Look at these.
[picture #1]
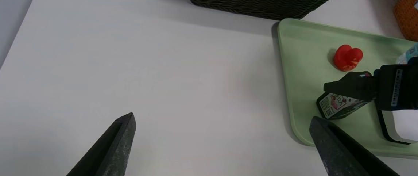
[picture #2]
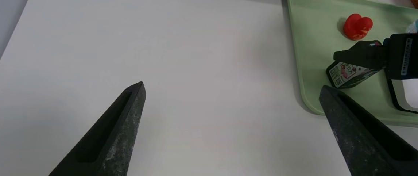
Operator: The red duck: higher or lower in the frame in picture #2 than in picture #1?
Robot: higher
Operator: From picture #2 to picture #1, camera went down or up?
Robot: up
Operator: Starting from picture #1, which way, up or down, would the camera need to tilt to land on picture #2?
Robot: down
